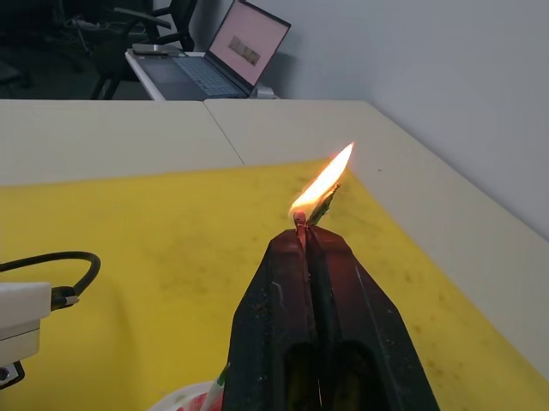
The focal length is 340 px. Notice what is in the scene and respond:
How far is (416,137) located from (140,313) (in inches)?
24.13

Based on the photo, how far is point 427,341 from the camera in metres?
0.294

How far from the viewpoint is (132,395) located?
0.208 metres

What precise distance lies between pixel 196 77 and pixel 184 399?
92.6cm

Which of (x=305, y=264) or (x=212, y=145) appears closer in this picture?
(x=305, y=264)

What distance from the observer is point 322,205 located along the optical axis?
10.5 centimetres

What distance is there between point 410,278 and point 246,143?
0.289 m

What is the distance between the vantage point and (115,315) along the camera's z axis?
0.244 metres

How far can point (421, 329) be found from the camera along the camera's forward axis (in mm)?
303

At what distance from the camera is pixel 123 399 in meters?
0.205

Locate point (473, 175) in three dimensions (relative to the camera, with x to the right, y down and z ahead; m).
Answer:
(0.355, -0.050, 0.587)

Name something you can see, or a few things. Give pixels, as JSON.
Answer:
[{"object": "burning match", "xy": [315, 209]}]

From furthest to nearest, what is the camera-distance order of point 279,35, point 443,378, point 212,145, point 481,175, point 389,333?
1. point 279,35
2. point 481,175
3. point 212,145
4. point 443,378
5. point 389,333

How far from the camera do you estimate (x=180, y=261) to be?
11.65 inches

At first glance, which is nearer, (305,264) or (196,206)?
(305,264)

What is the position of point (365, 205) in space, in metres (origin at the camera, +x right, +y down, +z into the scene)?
(0.117, 0.002, 0.428)

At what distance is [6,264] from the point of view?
24.2 centimetres

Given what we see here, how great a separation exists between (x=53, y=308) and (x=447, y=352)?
0.986ft
